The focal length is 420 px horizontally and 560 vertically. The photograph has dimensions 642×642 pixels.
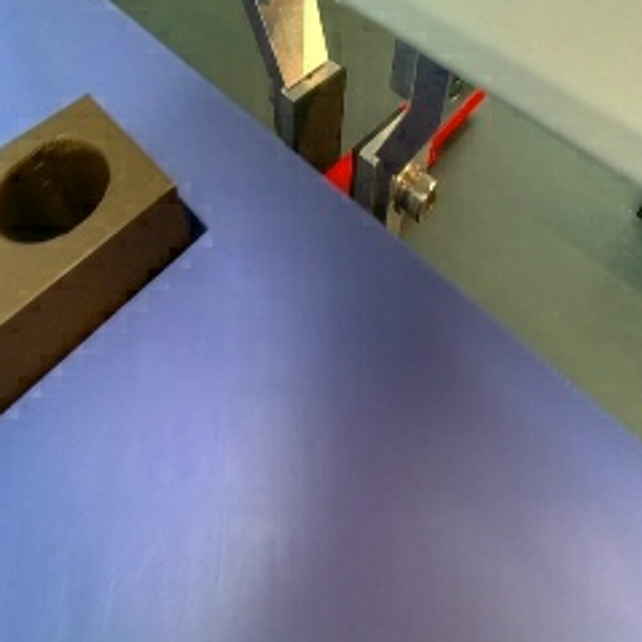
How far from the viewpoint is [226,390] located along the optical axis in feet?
0.21

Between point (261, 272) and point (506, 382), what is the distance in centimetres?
4.2

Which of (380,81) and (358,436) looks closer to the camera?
(358,436)

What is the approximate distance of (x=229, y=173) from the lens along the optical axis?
85 mm

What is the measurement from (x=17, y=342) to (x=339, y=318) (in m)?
0.05

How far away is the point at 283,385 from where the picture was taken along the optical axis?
0.211ft

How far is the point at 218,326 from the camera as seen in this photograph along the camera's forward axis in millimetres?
69

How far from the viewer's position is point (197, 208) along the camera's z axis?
8.1cm

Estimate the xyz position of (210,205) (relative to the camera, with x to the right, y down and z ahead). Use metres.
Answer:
(-0.021, -0.017, 0.081)

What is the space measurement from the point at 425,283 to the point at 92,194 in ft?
0.21

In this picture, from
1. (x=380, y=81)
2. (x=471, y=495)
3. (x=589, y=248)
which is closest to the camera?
(x=471, y=495)

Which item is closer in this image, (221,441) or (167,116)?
(221,441)

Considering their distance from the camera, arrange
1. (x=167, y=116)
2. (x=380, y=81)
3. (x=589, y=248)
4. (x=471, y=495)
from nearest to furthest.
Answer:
(x=471, y=495) → (x=167, y=116) → (x=589, y=248) → (x=380, y=81)

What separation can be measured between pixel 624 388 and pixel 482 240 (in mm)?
56

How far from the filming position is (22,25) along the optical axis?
112 millimetres

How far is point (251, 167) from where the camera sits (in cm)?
8.6

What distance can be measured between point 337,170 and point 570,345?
0.09m

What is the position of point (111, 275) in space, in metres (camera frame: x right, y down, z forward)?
(-0.034, -0.006, 0.067)

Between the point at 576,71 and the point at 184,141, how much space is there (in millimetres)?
72

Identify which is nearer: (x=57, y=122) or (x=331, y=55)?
(x=57, y=122)

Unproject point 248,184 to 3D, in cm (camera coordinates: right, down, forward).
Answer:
(-1.5, -2.1, 8.4)

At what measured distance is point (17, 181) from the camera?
0.07 m

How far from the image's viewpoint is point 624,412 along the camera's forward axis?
12.3 centimetres
